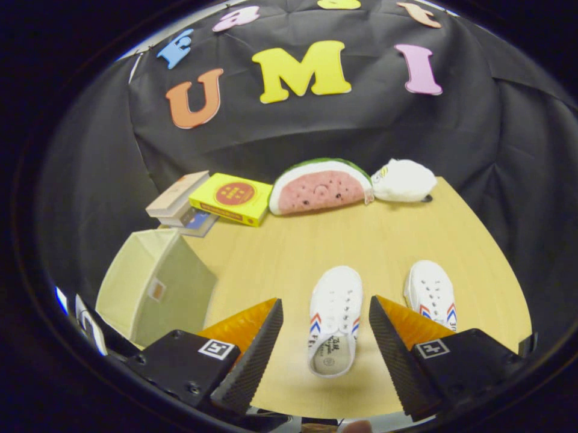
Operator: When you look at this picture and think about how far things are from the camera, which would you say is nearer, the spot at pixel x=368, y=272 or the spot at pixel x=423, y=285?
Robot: The spot at pixel x=423, y=285.
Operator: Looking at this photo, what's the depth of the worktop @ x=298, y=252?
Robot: 44.0 centimeters.
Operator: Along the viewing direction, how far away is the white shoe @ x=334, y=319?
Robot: 23.2 centimeters.
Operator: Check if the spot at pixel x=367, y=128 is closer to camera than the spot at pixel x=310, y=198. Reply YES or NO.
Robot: NO.
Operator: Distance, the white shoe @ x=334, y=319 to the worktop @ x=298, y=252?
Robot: 22.3 centimeters.
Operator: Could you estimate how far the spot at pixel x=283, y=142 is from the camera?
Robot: 73.3 centimeters.
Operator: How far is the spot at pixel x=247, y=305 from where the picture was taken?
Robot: 34.4 centimeters.
